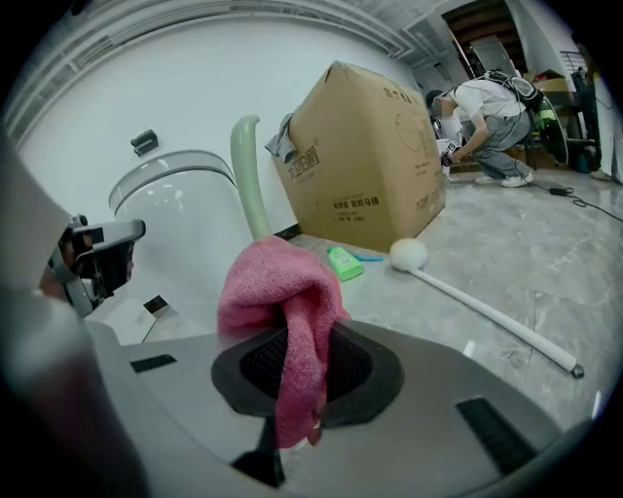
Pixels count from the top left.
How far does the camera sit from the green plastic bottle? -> approx. 47.8 cm
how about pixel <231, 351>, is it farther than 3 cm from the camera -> yep
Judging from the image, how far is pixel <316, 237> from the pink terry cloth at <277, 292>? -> approx. 85.0 cm
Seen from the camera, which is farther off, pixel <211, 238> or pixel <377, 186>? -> pixel <377, 186>
